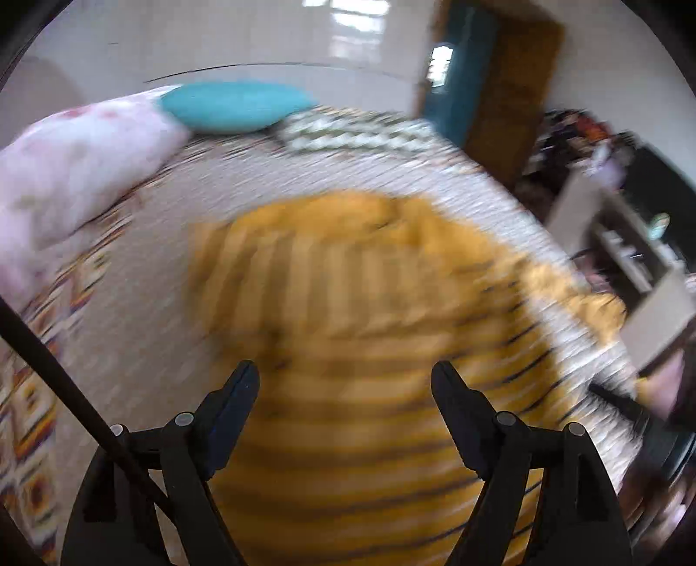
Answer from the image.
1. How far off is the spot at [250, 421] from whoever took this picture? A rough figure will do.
0.19m
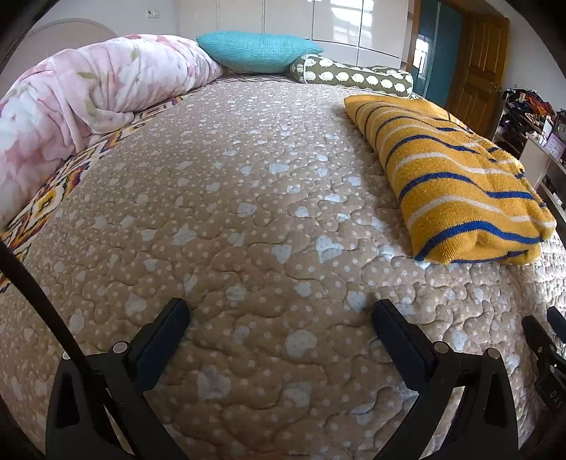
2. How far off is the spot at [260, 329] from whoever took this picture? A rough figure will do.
0.10m
